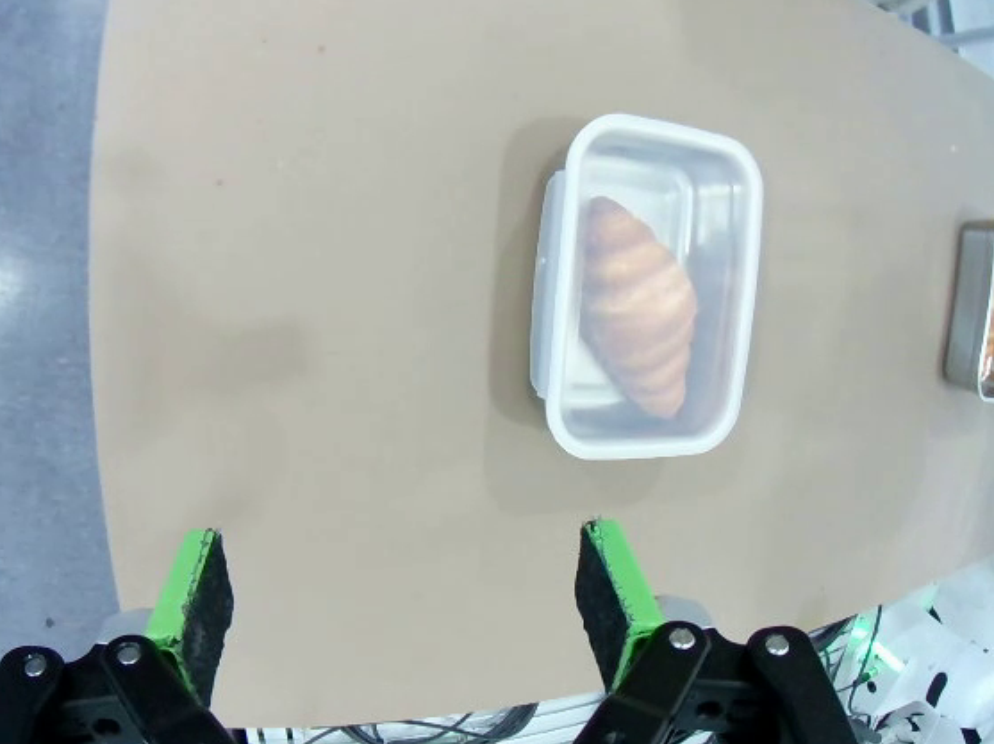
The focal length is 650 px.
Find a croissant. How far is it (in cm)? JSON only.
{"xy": [641, 304], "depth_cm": 41.4}
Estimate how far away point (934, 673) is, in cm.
63.6
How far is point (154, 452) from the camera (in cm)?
37.0
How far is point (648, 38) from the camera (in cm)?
38.1
